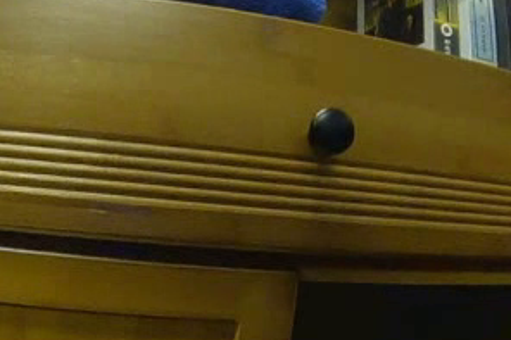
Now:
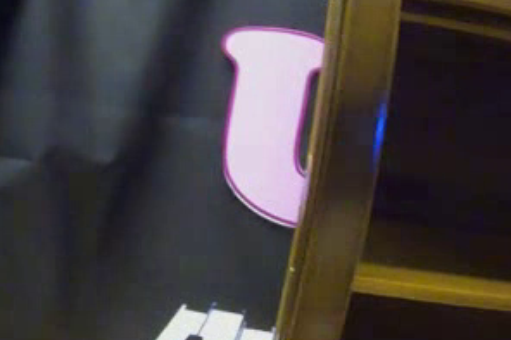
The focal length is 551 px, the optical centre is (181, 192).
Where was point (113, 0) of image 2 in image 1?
out of view
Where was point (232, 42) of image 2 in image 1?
out of view
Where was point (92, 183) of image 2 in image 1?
out of view
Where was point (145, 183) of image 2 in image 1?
out of view
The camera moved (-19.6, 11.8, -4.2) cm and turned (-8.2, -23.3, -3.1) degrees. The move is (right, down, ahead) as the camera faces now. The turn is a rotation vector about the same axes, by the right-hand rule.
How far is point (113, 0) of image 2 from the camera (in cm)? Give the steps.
In image 1: out of view, so can't triangulate
Depth ≈ 67.9 cm
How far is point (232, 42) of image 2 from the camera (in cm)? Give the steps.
In image 1: out of view, so can't triangulate
Depth ≈ 69.5 cm
